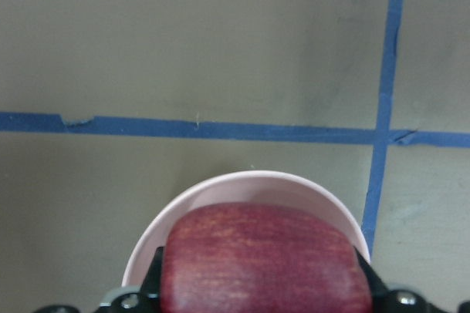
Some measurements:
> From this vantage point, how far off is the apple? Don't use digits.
four inches
